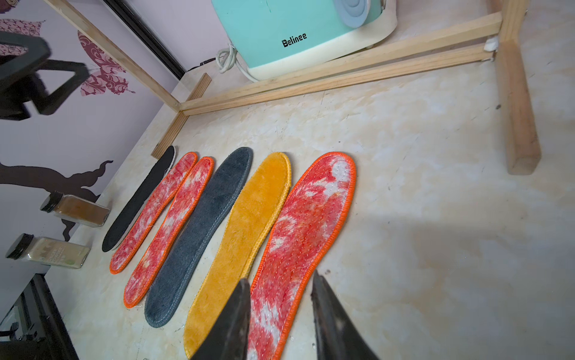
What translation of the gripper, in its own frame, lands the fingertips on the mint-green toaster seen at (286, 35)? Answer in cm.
0.7 to the right, 12.8 up, 32.4 forward
